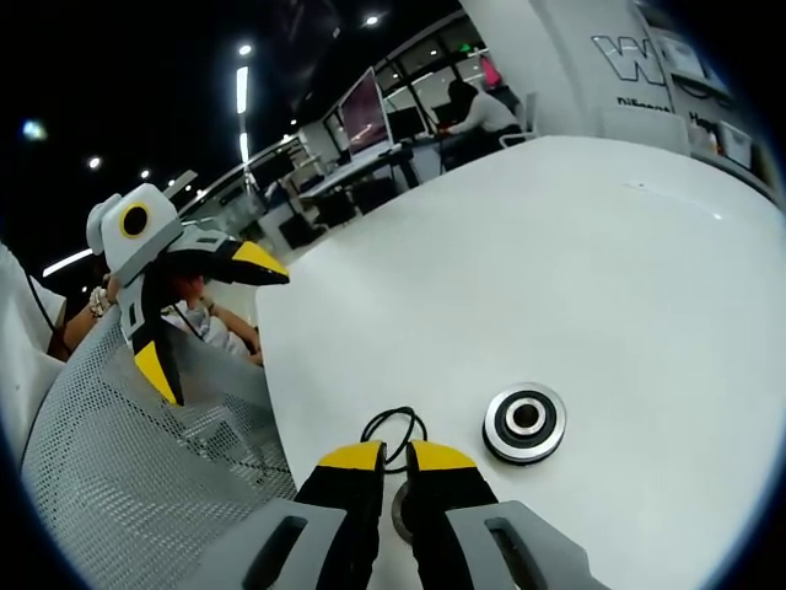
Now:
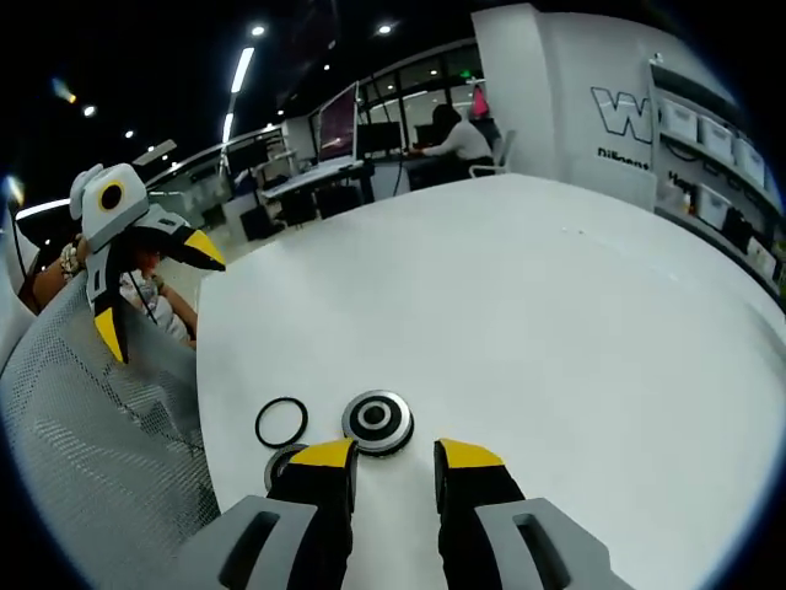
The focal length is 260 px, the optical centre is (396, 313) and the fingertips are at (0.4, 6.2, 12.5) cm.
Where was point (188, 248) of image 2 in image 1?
[238, 263]
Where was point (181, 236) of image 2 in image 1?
[226, 251]
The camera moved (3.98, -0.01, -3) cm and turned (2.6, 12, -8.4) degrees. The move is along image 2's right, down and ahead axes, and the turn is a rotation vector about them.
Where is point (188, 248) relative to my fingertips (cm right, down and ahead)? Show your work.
In image 1: (238, 263)
Lens distortion: too large to triangulate
Estimated depth ≈ 16.4 cm
Right of the camera ≈ -17.7 cm
Down from the camera ≈ -5.5 cm
From the fingertips = (right, down, depth) − fingertips = (-17.7, -5.5, 16.4) − (0.4, 6.2, 12.5) = (-18.1, -11.7, 3.9) cm
Between the fingers? no
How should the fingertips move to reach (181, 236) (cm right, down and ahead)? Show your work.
In image 1: (226, 251)
Lens distortion: too large to triangulate
Estimated depth ≈ 16.3 cm
Right of the camera ≈ -19.0 cm
Down from the camera ≈ -6.7 cm
From the fingertips = (right, down, depth) − fingertips = (-19.0, -6.7, 16.3) − (0.4, 6.2, 12.5) = (-19.4, -12.9, 3.8) cm
Between the fingers? no
